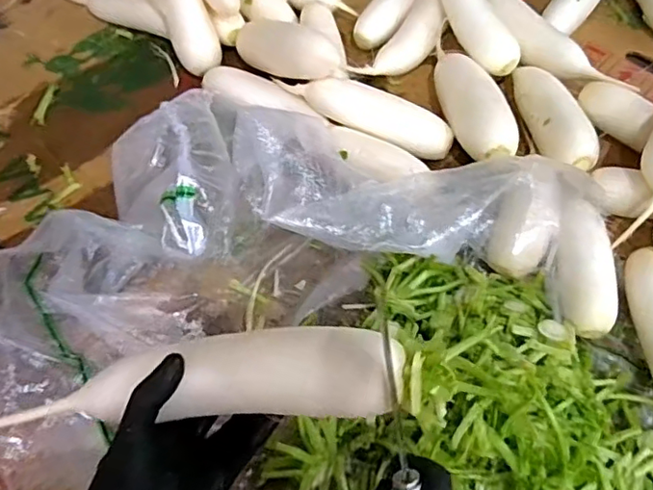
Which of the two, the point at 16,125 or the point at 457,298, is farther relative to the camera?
the point at 16,125

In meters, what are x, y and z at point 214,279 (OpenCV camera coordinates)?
(-0.112, 0.035, 0.624)

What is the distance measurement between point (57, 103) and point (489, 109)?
0.558 meters

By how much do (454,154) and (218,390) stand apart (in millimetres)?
447

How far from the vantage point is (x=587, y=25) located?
0.816m

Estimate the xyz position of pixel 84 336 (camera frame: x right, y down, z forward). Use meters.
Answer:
(-0.223, 0.085, 0.582)

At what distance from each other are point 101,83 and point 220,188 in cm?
35.7

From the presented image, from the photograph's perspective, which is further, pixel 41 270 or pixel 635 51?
pixel 635 51

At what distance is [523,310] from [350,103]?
31.5cm

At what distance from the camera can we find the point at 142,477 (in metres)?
0.351

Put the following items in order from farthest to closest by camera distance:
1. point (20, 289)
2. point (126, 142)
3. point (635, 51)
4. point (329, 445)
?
1. point (635, 51)
2. point (126, 142)
3. point (20, 289)
4. point (329, 445)

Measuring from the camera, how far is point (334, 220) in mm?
553

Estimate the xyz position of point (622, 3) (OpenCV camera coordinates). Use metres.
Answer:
(0.454, -0.370, 0.827)

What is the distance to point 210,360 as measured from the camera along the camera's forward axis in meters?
0.371

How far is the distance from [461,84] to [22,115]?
56.3cm

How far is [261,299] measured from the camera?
0.626 m

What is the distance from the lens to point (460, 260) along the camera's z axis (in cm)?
61.7

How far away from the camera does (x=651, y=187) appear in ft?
1.841

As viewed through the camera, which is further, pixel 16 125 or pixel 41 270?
pixel 16 125

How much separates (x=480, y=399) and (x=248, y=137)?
32.4 cm

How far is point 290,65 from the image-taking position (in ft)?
2.349

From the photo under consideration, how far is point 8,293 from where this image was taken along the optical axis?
0.587m

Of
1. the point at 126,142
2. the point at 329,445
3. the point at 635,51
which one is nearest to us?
the point at 329,445
